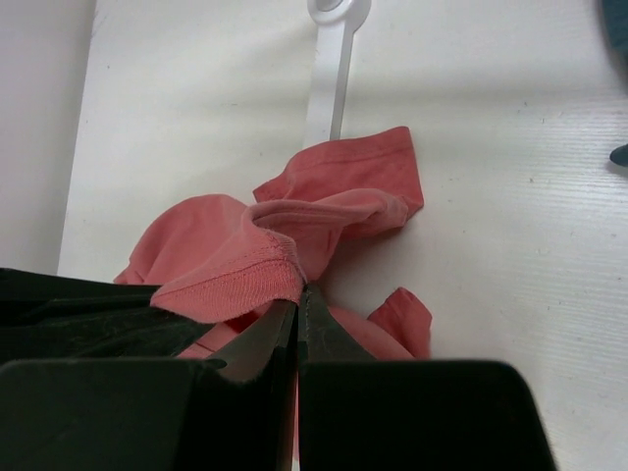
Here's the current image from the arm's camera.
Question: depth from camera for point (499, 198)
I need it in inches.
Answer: 11.7 in

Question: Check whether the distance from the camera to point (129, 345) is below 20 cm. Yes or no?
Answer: yes

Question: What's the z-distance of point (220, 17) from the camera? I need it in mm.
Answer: 496 mm

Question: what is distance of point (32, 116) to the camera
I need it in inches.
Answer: 26.1 in

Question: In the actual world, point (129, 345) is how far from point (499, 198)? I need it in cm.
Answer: 27.0 cm

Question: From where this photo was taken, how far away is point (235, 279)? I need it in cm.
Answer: 13.7 cm

